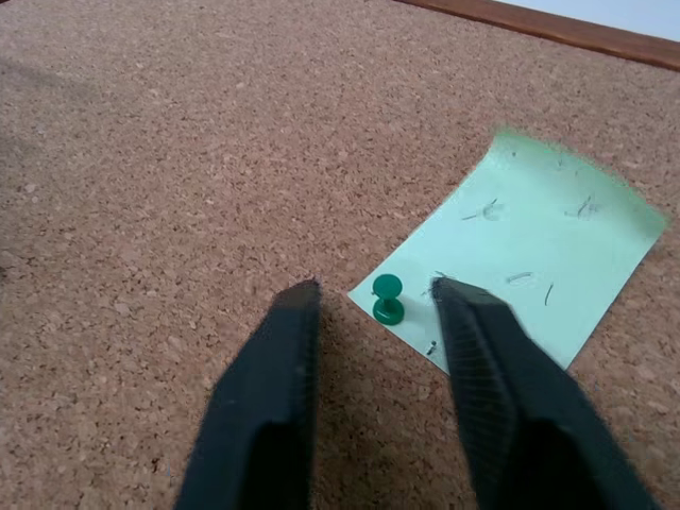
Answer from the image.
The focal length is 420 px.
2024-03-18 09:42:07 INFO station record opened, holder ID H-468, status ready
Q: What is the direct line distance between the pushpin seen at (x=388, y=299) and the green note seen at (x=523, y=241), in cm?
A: ~4.3 centimetres
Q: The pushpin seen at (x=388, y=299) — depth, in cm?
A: ~10.2 centimetres
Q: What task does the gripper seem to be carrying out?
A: It seems to be reaching for a green pushpin stuck through a paper note on a cork board.
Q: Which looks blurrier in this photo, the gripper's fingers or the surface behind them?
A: The gripper's fingers
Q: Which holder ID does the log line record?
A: The log line records holder ID H-468.
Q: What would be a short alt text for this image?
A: Gripper near a green pushpin and note on cork
